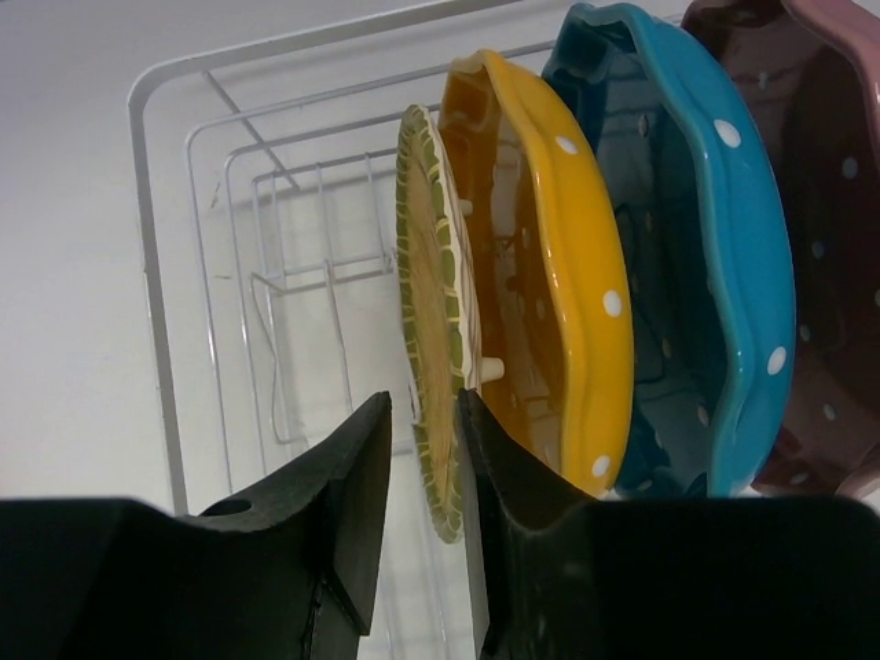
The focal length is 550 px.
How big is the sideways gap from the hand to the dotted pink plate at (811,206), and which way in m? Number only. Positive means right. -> +0.125
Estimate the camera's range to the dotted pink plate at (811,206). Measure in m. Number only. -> 0.174
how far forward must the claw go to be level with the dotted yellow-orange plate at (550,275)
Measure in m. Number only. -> 0.016
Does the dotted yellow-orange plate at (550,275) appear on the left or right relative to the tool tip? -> right
